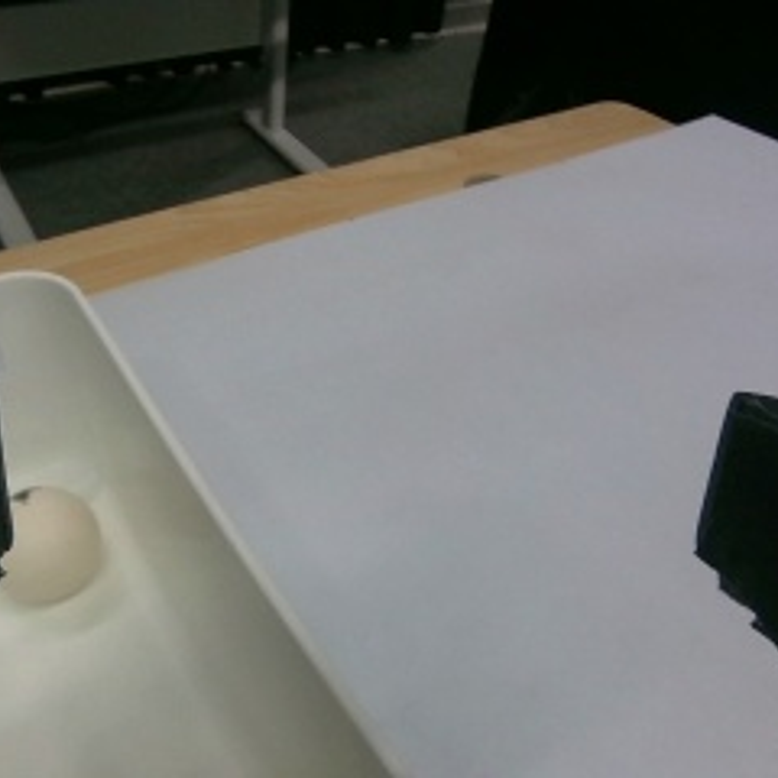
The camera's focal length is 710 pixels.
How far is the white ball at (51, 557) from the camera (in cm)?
25.2
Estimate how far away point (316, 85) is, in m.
2.245
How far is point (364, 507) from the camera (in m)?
0.297
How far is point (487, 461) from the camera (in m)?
0.319
